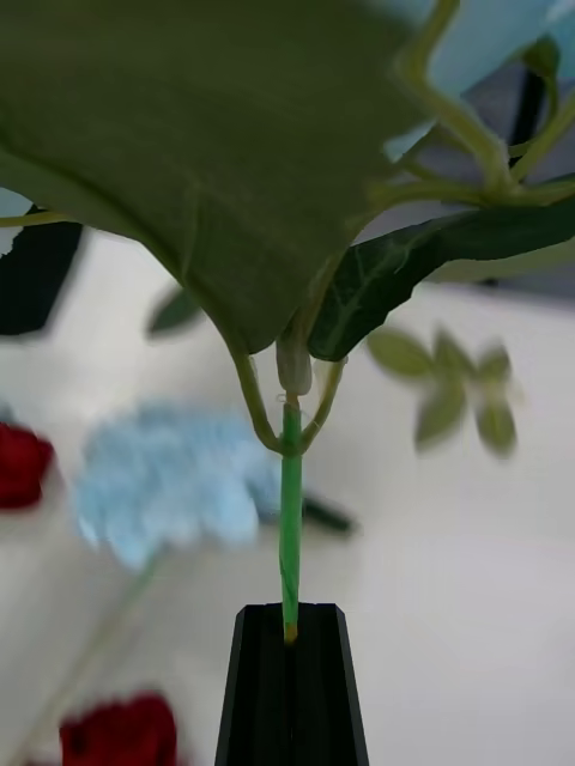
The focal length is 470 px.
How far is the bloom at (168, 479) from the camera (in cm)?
28.3
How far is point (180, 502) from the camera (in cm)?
26.5
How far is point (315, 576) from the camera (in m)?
0.339
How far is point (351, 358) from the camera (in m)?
0.421
